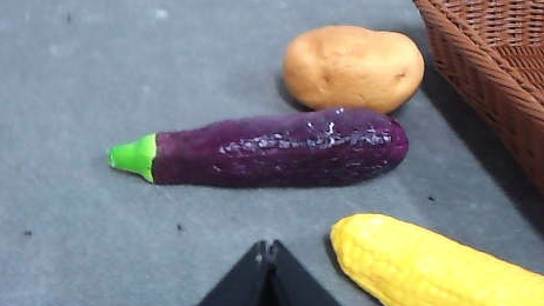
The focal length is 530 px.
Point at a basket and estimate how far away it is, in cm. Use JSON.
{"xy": [535, 48], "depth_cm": 47.2}
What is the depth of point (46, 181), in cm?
29.4
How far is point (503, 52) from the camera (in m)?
0.460
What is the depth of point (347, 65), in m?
0.341
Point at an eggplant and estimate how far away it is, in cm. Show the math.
Position in the image: (333, 146)
Endpoints: (122, 169), (407, 139)
Apparent size = sqrt((407 - 122)^2 + (169 - 139)^2) = 287 px
True size: about 16.4 cm
Distance from the camera = focal length * true size / apparent size = 530 * 16.4 / 287 = 30.3 cm
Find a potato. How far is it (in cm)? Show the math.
Position in the image: (336, 66)
Endpoints: (284, 64), (423, 72)
Apparent size = sqrt((423 - 284)^2 + (72 - 64)^2) = 139 px
True size: about 9.2 cm
Distance from the camera = focal length * true size / apparent size = 530 * 9.2 / 139 = 35.1 cm
